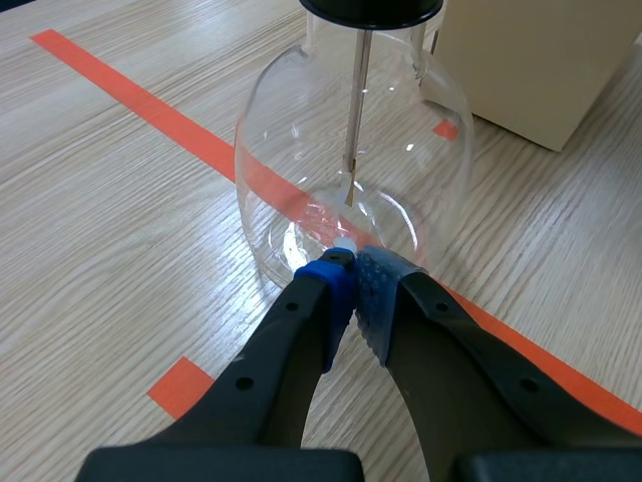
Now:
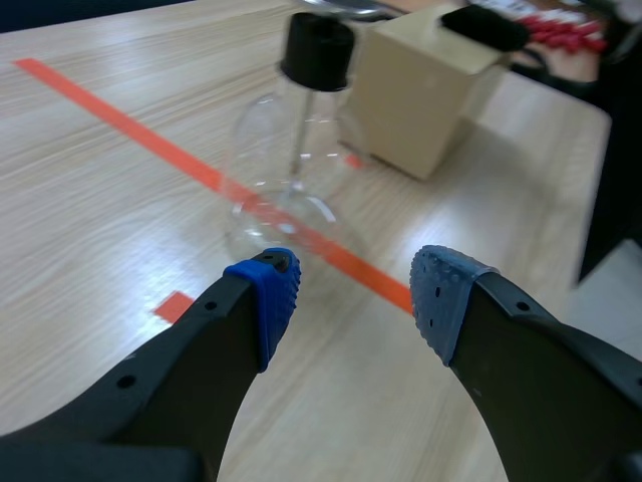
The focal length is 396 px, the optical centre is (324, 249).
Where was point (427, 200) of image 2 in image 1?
[564, 182]
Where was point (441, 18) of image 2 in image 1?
out of view
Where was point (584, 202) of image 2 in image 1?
out of view
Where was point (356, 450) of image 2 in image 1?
out of view
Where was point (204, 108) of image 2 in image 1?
[242, 70]
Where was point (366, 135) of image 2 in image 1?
[466, 86]
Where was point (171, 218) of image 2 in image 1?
[186, 237]
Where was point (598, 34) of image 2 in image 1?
out of view
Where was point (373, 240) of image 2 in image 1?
[479, 257]
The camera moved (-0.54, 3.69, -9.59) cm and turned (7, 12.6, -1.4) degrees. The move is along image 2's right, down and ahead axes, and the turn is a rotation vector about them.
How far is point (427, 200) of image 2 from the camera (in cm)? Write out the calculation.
Same point in image 1: (564, 182)
Lens distortion: small
Without the rotation = (564, 182) rotated by (-7, -12.6, 1.4) degrees = (456, 239)
Disparity in y = 239 − 200 = 39 px
Pixels from centre = 239 − 249 = -10 px
Depth = (focal length × move down − pixels from centre × move ahead) ÷ disparity = (396 × 3.69 − (-10) × (-9.59)) ÷ 39 = (1461.24 − 95.9) ÷ 39 = 1365.34 ÷ 39 = 35.0 cm
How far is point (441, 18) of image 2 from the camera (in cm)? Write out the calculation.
Same point in image 1: out of view, so can't triangulate
Estimated depth ≈ 35.7 cm
